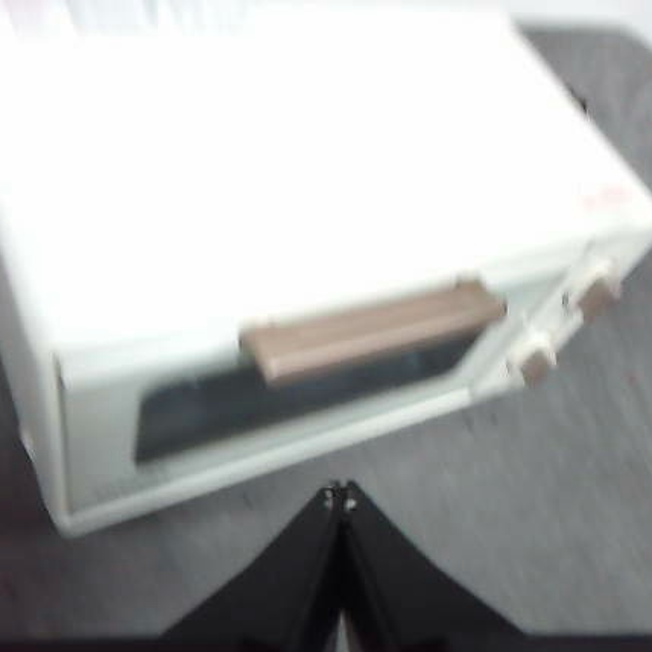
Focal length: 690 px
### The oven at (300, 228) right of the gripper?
No.

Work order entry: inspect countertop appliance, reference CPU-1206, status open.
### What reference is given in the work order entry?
The reference in the work order is CPU-1206.

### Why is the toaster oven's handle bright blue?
The handle isn't blue; it is brown.

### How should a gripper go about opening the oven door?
Grip the handle and pull gently.

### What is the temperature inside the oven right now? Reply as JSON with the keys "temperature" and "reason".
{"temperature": null, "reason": "The photo can't show how hot the oven is inside."}

